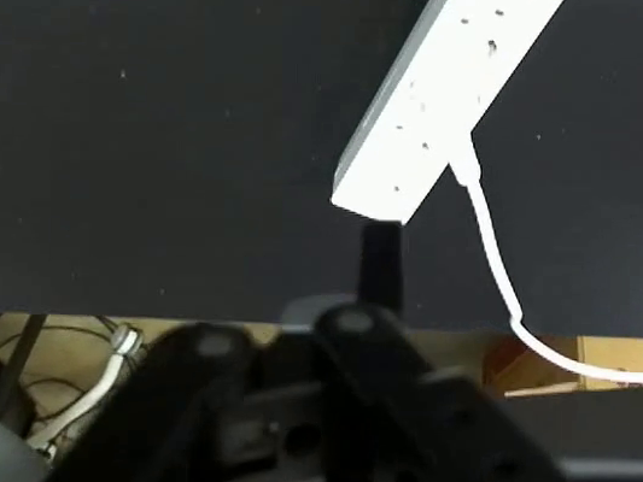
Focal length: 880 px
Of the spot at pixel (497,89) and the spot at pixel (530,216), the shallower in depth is the spot at pixel (497,89).
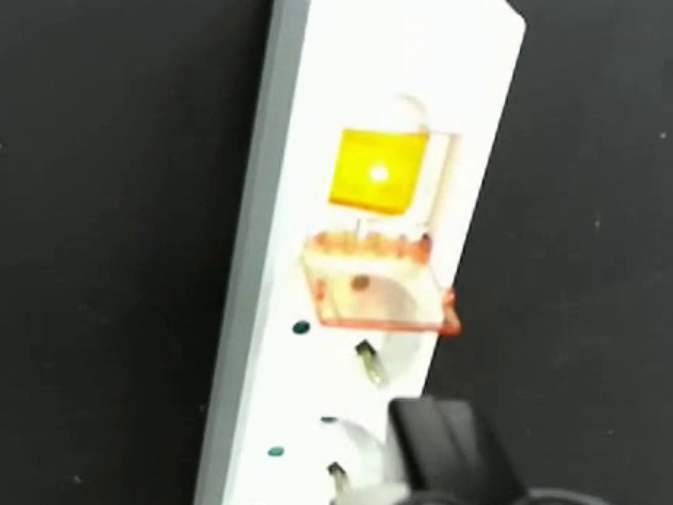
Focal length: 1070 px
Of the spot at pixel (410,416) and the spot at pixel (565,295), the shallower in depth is the spot at pixel (410,416).
